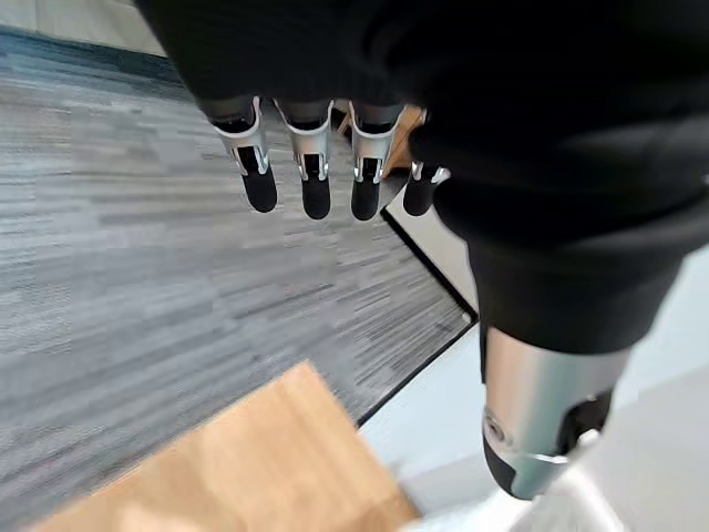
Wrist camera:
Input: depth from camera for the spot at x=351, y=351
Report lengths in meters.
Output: 0.945
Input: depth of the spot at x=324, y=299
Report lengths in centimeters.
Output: 101.0
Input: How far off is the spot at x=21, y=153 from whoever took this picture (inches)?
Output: 29.8
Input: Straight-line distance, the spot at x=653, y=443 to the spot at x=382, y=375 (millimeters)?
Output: 617
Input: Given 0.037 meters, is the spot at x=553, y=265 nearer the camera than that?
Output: no
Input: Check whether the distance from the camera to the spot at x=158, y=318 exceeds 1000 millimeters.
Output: no
